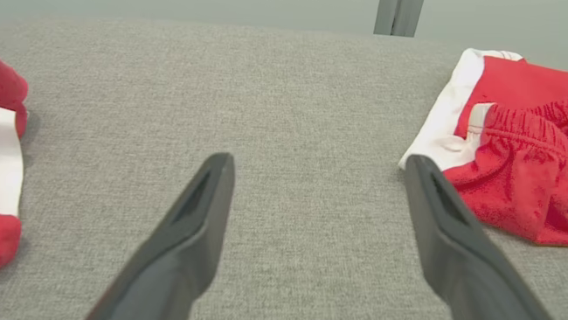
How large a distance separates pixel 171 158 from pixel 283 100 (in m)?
0.09

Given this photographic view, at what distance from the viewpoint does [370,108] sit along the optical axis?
0.975ft

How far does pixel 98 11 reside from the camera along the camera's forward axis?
683 mm

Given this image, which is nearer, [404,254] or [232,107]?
[404,254]

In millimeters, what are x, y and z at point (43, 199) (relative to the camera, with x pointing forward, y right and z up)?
(220, -121, -20)

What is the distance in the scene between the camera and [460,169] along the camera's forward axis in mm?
222

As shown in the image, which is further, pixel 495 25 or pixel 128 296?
pixel 495 25

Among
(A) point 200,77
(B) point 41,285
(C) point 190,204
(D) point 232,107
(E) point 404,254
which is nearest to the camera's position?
(C) point 190,204

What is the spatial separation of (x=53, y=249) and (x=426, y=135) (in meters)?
0.21

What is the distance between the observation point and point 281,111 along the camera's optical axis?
0.29m

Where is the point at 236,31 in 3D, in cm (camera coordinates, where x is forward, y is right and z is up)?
(40.3, -4.4, 12.2)

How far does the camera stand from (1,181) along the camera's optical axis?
0.22 metres

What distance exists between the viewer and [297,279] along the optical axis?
0.639 ft

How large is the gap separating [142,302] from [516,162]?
0.20 m

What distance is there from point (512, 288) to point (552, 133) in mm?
186

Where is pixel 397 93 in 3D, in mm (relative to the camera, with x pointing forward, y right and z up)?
(318, 86, 51)

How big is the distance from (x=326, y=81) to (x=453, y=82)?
0.305ft

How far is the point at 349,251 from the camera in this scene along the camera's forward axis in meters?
0.21

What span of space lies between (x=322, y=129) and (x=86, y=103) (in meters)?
0.16

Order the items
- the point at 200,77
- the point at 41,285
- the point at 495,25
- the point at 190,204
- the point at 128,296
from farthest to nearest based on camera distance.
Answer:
the point at 495,25
the point at 200,77
the point at 41,285
the point at 190,204
the point at 128,296

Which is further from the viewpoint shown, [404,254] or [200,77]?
[200,77]

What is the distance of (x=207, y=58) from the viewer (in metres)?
0.34

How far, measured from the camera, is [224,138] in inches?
10.35
